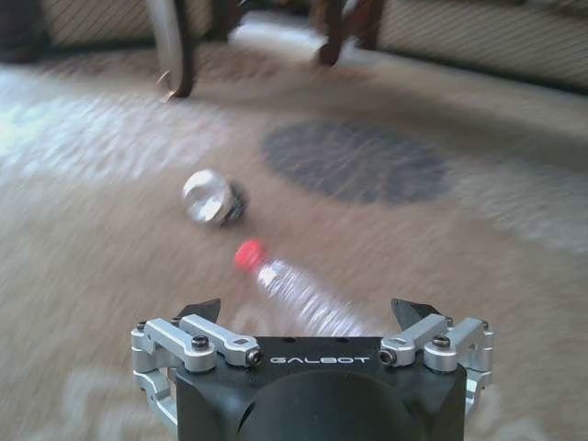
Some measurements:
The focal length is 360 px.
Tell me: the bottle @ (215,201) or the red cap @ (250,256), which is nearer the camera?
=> the red cap
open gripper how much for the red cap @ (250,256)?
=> 3.3cm
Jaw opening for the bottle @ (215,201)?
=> 8.3cm
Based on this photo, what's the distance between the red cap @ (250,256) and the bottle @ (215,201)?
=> 11.1cm
